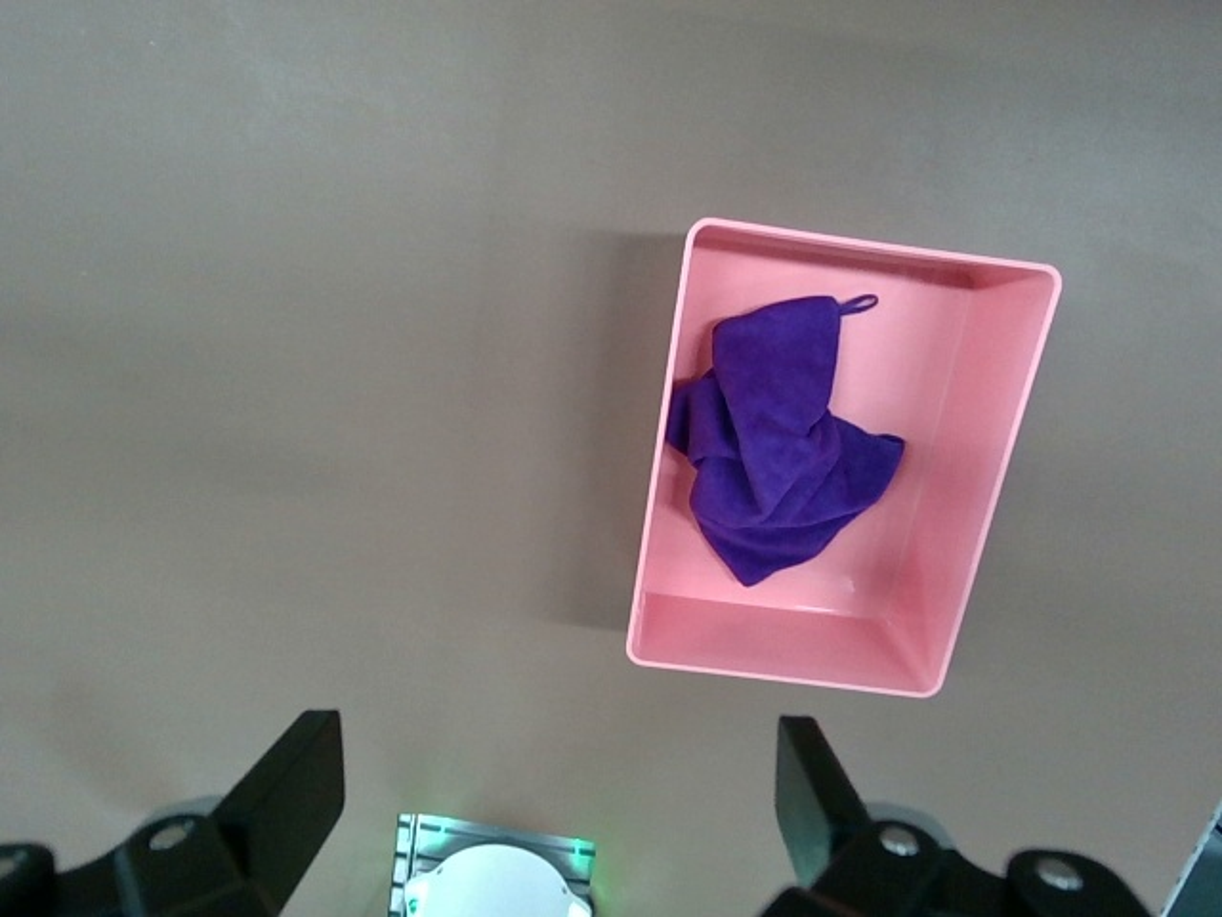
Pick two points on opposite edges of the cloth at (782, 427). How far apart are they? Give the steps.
Real size ≈ 20.7 cm
Edge pixels: (760, 309), (807, 559)
Apparent size = sqrt((807 - 760)^2 + (559 - 309)^2) = 254 px
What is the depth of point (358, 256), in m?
0.557
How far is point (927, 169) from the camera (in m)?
0.534
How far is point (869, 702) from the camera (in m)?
0.673
